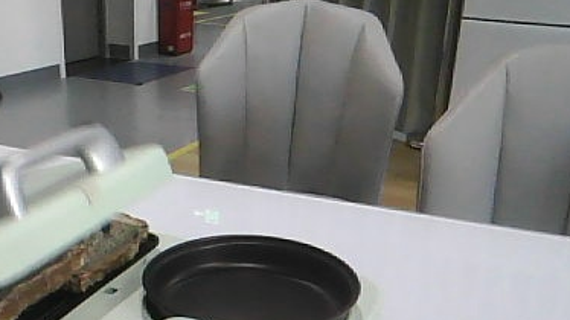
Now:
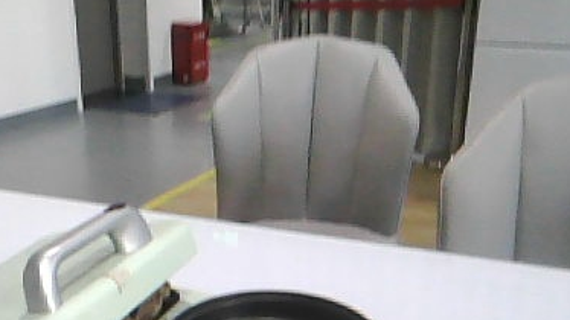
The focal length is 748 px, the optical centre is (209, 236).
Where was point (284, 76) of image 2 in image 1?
[270, 40]
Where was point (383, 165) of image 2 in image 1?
[366, 132]
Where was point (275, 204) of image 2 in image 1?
[257, 170]
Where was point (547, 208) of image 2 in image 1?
[527, 175]
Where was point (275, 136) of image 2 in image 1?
[259, 101]
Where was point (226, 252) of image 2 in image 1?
[206, 205]
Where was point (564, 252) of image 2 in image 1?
[541, 219]
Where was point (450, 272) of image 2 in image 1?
[429, 229]
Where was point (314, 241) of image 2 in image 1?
[295, 198]
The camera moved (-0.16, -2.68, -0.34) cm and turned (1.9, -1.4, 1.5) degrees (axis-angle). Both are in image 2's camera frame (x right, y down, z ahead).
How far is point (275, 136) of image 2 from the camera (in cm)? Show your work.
Same point in image 1: (259, 101)
Lens distortion: small
Without the rotation = (259, 101) rotated by (-1.9, 1.4, -1.5) degrees = (274, 125)
Shift in y = 125 - 136 = -11 px
Pixels from centre = 125 - 236 = -111 px
Depth = (focal length · move down - pixels from centre · move ahead) / shift = (748 · (-2.68) - (-111) · (-0.34)) / (-11) = (-2004.64 - 37.74) / (-11) = -2042.38 / (-11) = 185.7 cm
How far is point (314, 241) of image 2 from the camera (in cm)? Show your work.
Same point in image 1: (295, 198)
Lens distortion: small
Without the rotation = (295, 198) rotated by (-1.9, 1.4, -1.5) degrees = (313, 220)
Shift in y = 220 - 241 = -21 px
Pixels from centre = 220 - 236 = -16 px
Depth = (focal length · move down - pixels from centre · move ahead) / shift = (748 · (-2.68) - (-16) · (-0.34)) / (-21) = (-2004.64 - 5.44) / (-21) = -2010.08 / (-21) = 95.7 cm
